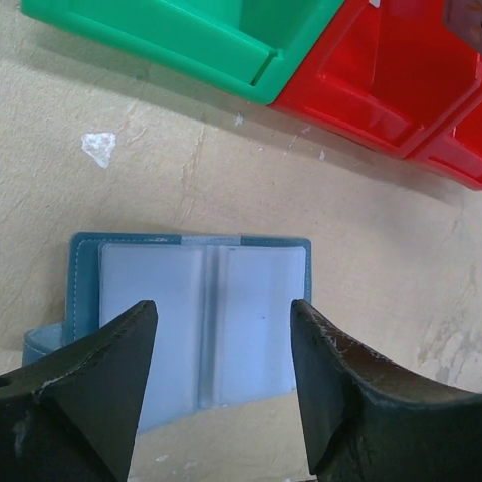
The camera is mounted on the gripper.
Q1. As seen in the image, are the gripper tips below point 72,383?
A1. No.

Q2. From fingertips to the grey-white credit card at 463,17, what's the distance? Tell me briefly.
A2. The grey-white credit card at 463,17 is 0.212 m away.

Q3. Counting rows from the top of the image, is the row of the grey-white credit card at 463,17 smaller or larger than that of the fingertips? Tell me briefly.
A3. The row number is smaller for the grey-white credit card at 463,17.

